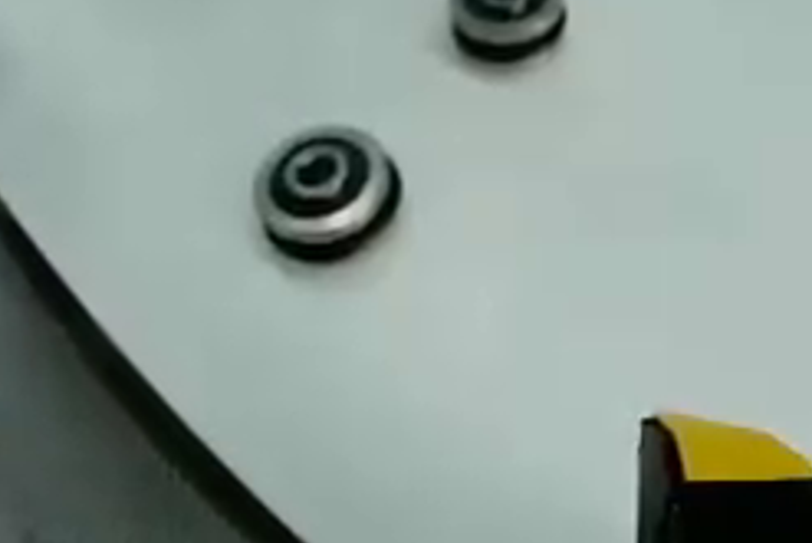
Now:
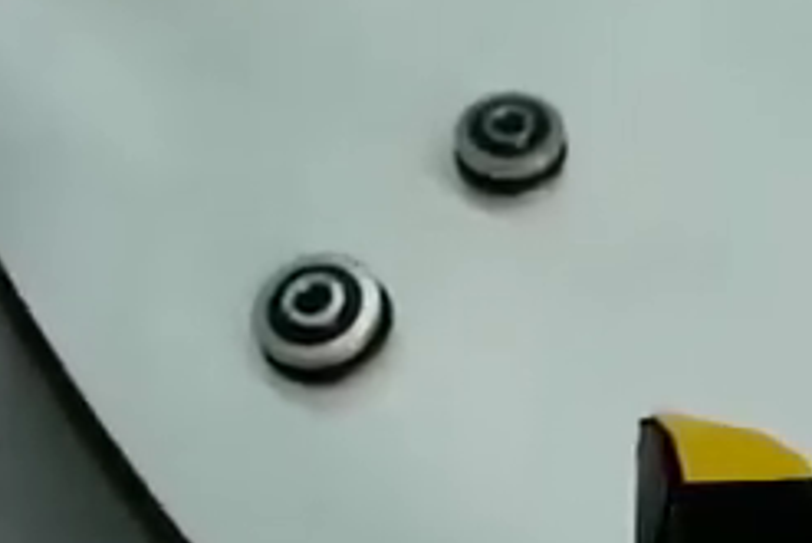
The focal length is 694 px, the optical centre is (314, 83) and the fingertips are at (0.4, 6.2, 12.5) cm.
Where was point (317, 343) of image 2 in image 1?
[321, 216]
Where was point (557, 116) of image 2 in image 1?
out of view
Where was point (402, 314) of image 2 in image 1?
[409, 184]
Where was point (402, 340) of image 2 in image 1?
[410, 212]
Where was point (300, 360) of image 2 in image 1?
[305, 235]
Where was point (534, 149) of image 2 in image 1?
[532, 15]
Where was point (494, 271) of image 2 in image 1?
[497, 143]
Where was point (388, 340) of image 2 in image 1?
[395, 212]
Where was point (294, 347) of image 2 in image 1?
[298, 221]
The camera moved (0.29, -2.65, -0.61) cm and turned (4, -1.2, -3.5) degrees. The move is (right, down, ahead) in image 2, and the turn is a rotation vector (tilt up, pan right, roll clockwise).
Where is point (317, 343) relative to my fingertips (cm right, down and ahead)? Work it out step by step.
Same point in image 1: (321, 216)
Lens distortion: too large to triangulate
Depth by eye ~ 19.9 cm
Right of the camera ~ 0.1 cm
Down from the camera ~ 7.8 cm
Offset = (right, down, depth) - fingertips = (0.1, 7.8, 19.9) - (0.4, 6.2, 12.5) = (-0.3, 1.6, 7.4) cm
Between the fingers? no
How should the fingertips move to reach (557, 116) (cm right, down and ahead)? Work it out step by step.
Same point in image 1: out of view, so can't triangulate
Depth by eye ~ 24.6 cm
Right of the camera ~ 9.0 cm
Down from the camera ~ 1.2 cm
Offset = (right, down, depth) - fingertips = (9.0, 1.2, 24.6) - (0.4, 6.2, 12.5) = (8.6, -5.0, 12.1) cm
Between the fingers? no
